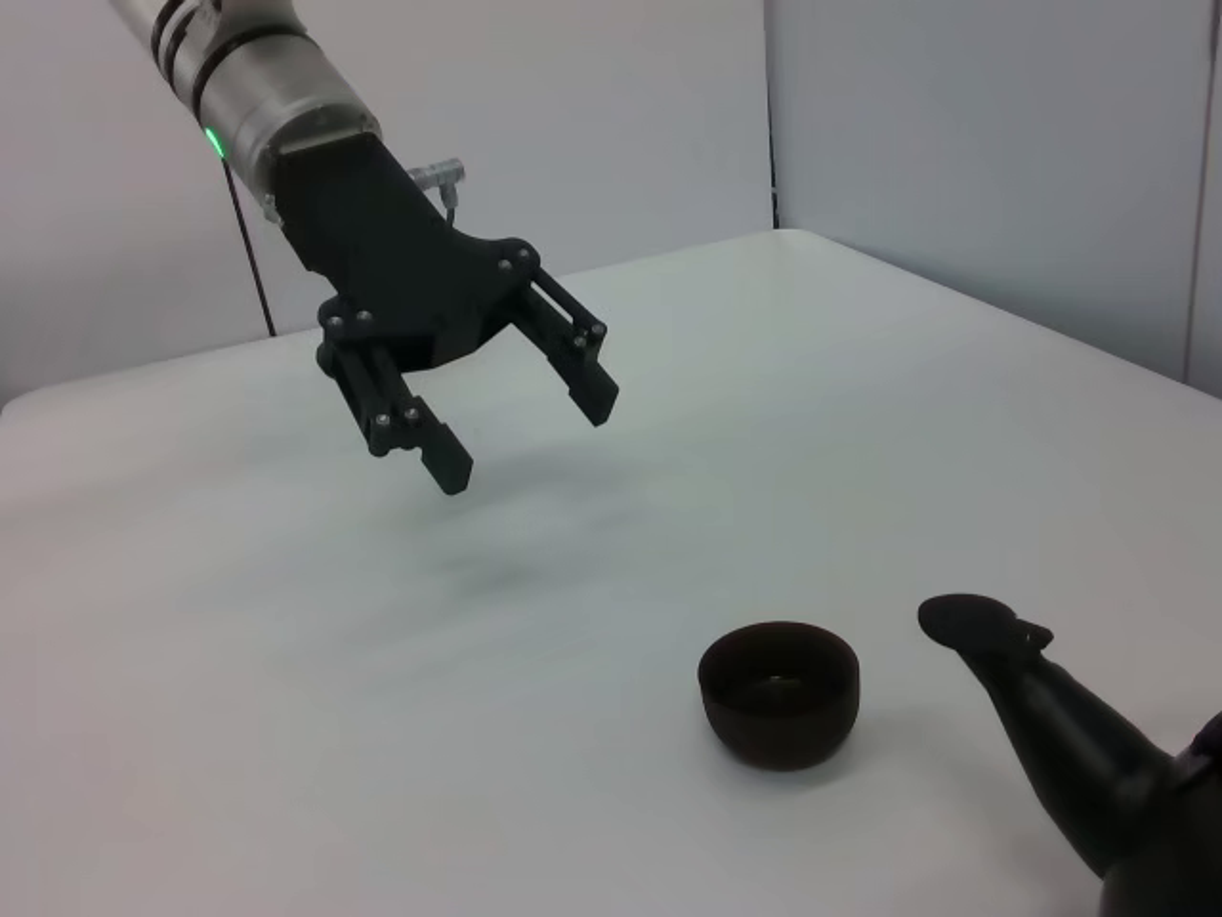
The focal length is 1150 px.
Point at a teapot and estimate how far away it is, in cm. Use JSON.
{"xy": [1138, 810], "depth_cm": 26.8}
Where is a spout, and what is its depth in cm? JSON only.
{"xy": [1096, 772], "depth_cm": 27.7}
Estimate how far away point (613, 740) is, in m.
0.391
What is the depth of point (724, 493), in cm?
54.0
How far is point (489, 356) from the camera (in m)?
0.741
